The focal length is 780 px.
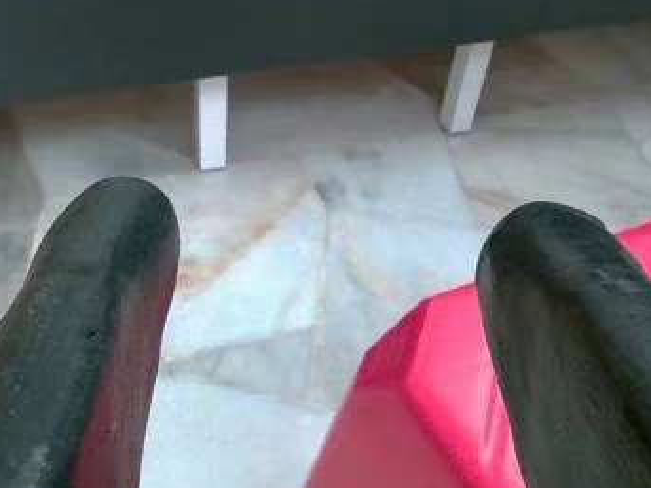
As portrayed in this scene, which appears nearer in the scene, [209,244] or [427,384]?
[427,384]

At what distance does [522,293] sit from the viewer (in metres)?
0.093

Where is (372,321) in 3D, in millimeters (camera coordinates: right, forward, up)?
(56, 938, -93)

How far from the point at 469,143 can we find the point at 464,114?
0.149 ft

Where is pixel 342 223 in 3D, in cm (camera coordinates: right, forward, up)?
(2.2, 105.5, 2.9)

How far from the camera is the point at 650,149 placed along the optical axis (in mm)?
1244

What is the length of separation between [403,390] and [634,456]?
0.881 feet

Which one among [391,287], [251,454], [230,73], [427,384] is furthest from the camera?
[391,287]

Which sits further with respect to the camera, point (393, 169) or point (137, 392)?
point (393, 169)

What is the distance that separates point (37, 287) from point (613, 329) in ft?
0.182

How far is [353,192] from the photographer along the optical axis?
3.618 feet

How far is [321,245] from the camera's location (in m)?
1.021

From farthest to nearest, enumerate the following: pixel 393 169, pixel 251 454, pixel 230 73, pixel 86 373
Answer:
1. pixel 393 169
2. pixel 230 73
3. pixel 251 454
4. pixel 86 373

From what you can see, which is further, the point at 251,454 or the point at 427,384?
the point at 251,454

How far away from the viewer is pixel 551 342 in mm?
84

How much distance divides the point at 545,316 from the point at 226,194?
999 millimetres

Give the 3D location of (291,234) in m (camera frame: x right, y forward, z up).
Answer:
(-0.047, 1.029, 0.013)

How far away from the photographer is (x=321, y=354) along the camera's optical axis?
89.7 cm

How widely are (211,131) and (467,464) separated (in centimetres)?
81.4

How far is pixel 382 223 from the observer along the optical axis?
106.4cm

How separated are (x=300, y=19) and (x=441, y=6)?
0.182 m

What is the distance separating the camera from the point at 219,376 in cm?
85.6

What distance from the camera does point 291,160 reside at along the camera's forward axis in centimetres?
113.9
